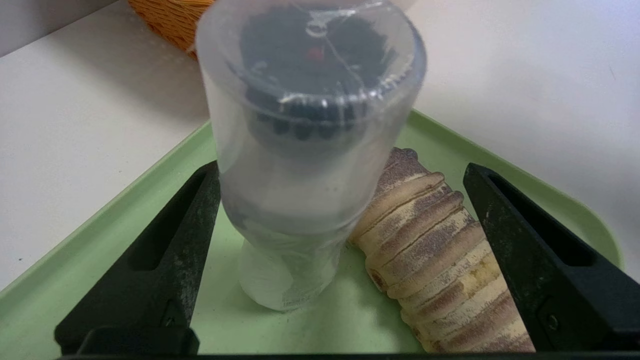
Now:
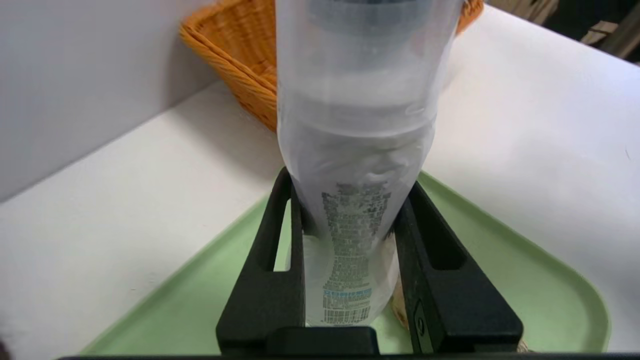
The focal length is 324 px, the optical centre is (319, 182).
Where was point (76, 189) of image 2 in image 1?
out of view
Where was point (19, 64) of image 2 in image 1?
out of view
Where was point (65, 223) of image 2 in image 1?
out of view
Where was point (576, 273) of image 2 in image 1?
[576, 202]
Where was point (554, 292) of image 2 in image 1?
hidden
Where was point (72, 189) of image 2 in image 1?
out of view
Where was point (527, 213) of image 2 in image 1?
[514, 140]
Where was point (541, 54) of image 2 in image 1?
out of view
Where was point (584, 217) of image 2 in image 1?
[575, 140]
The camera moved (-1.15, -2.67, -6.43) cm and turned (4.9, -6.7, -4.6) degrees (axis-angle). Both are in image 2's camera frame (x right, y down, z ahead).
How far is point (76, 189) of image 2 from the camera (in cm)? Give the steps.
Same point in image 1: out of view, so can't triangulate
Depth by eye ~ 27.8 cm
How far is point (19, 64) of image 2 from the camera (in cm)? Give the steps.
Same point in image 1: out of view, so can't triangulate
Depth by eye ~ 22.9 cm
